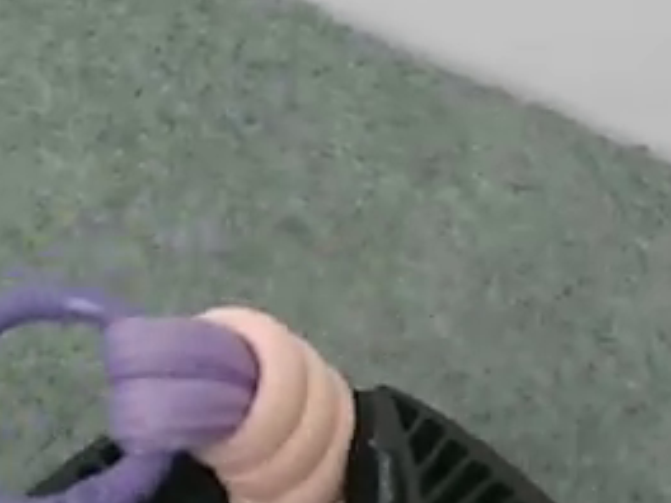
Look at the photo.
sensor-to-peach-coloured bead seen at (278, 463) distance (millimeters)	112
farther object (the spot at pixel (618, 95) | the spot at pixel (390, 367))	spot at pixel (618, 95)
farthest of the spot at pixel (565, 364) and the spot at pixel (57, 395)	spot at pixel (565, 364)
the spot at pixel (606, 379) camera range (millimeters)	392
the spot at pixel (263, 456) or the spot at pixel (662, 59) nearer camera	spot at pixel (263, 456)
